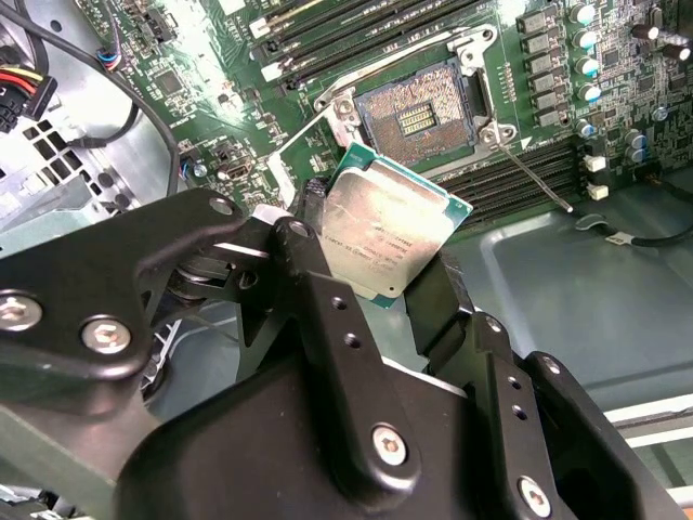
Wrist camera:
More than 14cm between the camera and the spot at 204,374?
yes
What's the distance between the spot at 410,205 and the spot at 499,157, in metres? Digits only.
0.143
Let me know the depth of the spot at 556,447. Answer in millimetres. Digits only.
100
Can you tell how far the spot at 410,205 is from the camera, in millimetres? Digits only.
142
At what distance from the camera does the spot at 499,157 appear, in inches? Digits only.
10.2
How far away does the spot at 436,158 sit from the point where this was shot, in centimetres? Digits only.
25.9
